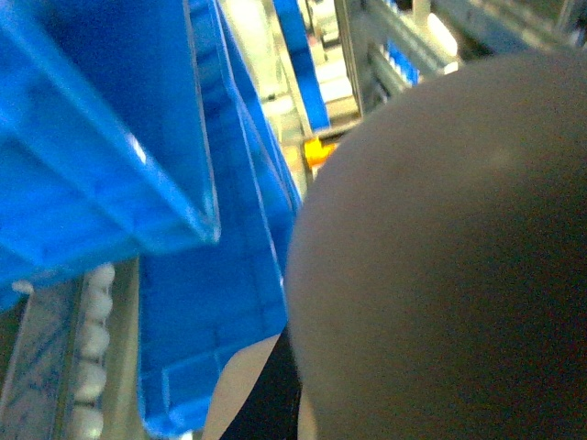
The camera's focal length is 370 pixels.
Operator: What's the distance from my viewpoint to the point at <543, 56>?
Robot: Approx. 6.2 cm.
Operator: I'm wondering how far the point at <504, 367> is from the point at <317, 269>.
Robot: Approx. 3.2 cm.
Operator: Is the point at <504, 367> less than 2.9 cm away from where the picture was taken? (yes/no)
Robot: No.
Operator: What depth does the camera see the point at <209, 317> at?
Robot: Approx. 37.0 cm.
